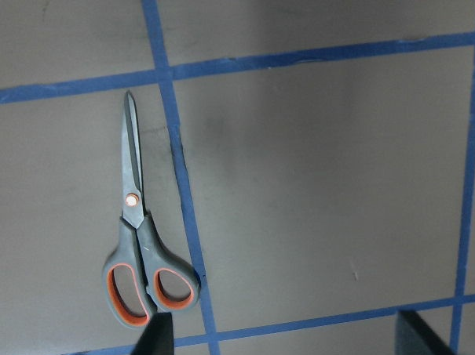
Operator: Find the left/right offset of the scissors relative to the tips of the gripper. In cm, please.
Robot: left by 10.8 cm
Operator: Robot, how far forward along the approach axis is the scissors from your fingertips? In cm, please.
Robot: 14.6 cm
